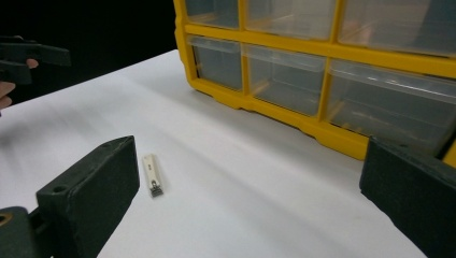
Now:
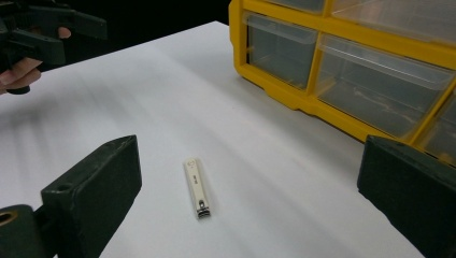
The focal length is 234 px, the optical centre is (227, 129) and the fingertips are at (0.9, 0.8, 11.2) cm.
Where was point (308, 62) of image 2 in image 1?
[239, 68]
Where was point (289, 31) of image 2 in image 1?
[221, 45]
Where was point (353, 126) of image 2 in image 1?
[283, 114]
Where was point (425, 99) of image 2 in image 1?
[317, 81]
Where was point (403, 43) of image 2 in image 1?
[292, 42]
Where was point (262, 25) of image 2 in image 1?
[201, 43]
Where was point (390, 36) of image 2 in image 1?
[284, 38]
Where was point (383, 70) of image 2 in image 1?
[285, 64]
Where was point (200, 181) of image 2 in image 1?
[154, 168]
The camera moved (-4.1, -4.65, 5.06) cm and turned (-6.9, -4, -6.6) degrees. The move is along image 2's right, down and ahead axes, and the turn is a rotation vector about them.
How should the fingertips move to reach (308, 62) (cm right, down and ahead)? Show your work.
In image 1: (239, 68)
Lens distortion: small
With the camera's turn undone = (239, 68) rotated by (6.9, 4, 6.6) degrees = (265, 39)
Parallax in x = 265 - 308 = -43 px
Pixels from centre = 265 - 227 = 38 px
Depth = (focal length * move right - pixels from centre * move ahead) / parallax = (234 * (-4.1) - 38 * 5.06) / (-43) = (-959.4 - 192.28) / (-43) = -1151.68 / (-43) = 26.8 cm
Right of the camera = (x - centre x) * depth / focal length = (308 - 227) * 26.8 / 234 = 9.3 cm
Down from the camera = (y - centre y) * depth / focal length = (62 - 129) * 26.8 / 234 = -7.7 cm
Offset = (right, down, depth) - fingertips = (9.3, -7.7, 26.8) - (0.9, 0.8, 11.2) = (8.4, -8.5, 15.6) cm
Would closing now pinch that exact spot? no
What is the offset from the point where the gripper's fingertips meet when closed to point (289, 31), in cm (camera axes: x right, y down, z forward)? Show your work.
In image 1: (221, 45)
Lens distortion: small
With the camera's turn undone = (221, 45) rotated by (6.9, 4, 6.6) degrees = (249, 12)
Parallax in x = 249 - 289 = -40 px
Pixels from centre = 249 - 227 = 22 px
Depth = (focal length * move right - pixels from centre * move ahead) / parallax = (234 * (-4.1) - 22 * 5.06) / (-40) = (-959.4 - 111.32) / (-40) = -1070.72 / (-40) = 26.8 cm
Right of the camera = (x - centre x) * depth / focal length = (289 - 227) * 26.8 / 234 = 7.1 cm
Down from the camera = (y - centre y) * depth / focal length = (31 - 129) * 26.8 / 234 = -11.2 cm
Offset = (right, down, depth) - fingertips = (7.1, -11.2, 26.8) - (0.9, 0.8, 11.2) = (6.2, -12.0, 15.6) cm
Would closing now pinch that exact spot? no
